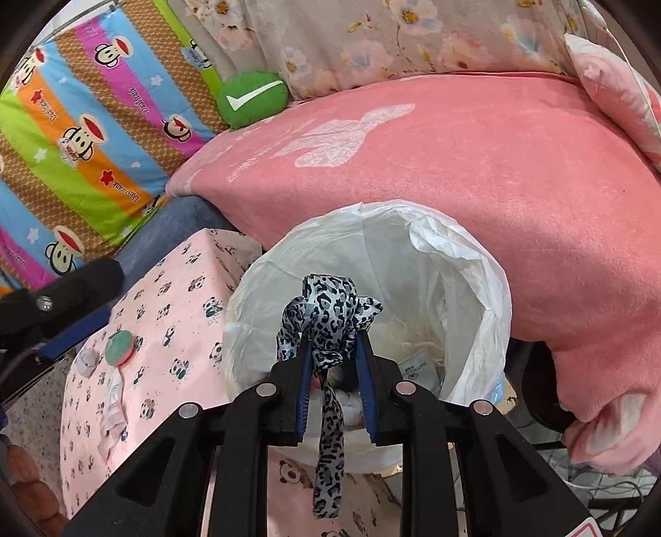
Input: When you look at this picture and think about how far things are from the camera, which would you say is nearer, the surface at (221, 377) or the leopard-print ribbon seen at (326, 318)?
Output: Going with the leopard-print ribbon seen at (326, 318).
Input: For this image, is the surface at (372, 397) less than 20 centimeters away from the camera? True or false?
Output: true
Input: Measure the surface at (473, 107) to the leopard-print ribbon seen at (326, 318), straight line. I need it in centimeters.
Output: That's roughly 45.6 centimeters.
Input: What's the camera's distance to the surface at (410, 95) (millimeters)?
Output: Close to 469 millimeters.
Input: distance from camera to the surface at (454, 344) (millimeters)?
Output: Approximately 241 millimeters.
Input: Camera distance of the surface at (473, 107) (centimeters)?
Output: The camera is 32.6 centimeters from the surface at (473, 107).
